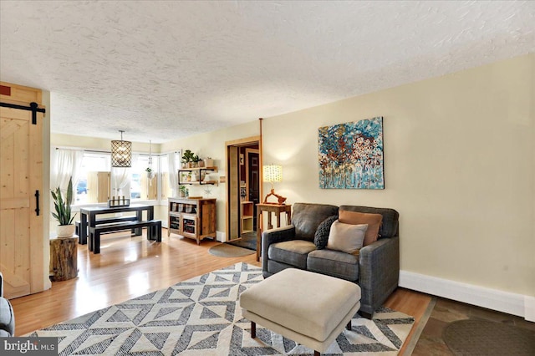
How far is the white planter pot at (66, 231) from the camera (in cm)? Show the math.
Endpoints: (56, 230), (75, 230)
True size ≈ 24.7 cm
Size in the image = 75 - 56 = 19 px
Focal length ≈ 260 px
Distance = focal length · true size / size in the image = 260 · 24.7 / 19 = 338.0 cm
